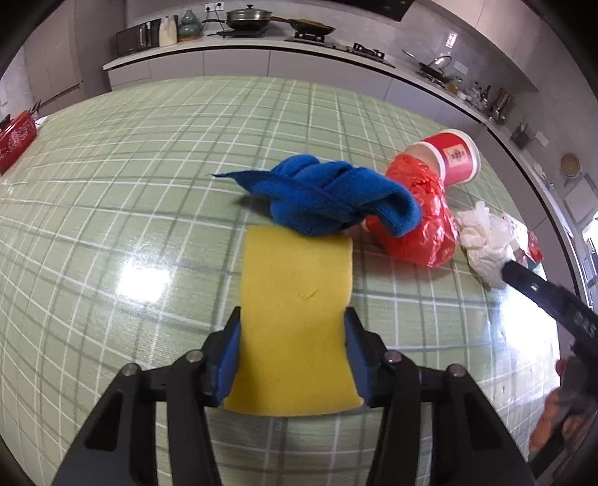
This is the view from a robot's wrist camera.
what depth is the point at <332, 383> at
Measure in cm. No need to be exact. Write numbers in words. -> ten centimetres
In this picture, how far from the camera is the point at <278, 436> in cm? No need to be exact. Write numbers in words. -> nine centimetres
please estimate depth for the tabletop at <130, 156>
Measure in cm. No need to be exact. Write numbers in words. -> eighteen centimetres
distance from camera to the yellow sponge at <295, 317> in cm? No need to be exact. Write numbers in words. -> eleven centimetres
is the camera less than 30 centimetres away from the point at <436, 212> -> yep
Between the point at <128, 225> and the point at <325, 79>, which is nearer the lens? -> the point at <128, 225>
